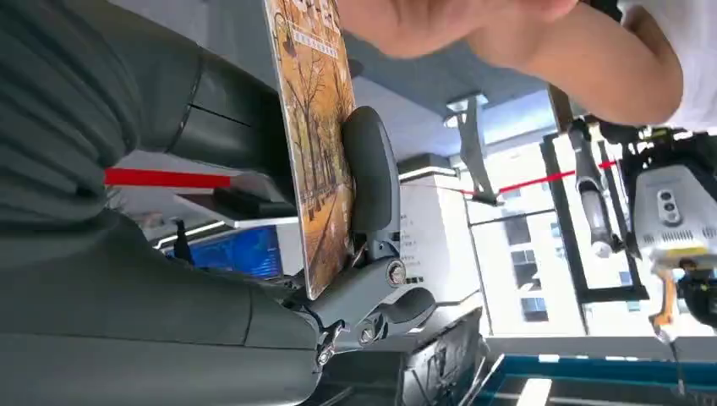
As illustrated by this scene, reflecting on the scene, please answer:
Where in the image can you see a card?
(317, 144)

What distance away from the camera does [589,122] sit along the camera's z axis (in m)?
1.72

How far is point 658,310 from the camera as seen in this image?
137.4cm

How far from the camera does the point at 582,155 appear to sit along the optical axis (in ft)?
5.38

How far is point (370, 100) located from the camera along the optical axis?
9.823 ft

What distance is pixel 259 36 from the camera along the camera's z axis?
119.5 centimetres

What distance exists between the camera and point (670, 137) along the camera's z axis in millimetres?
1436
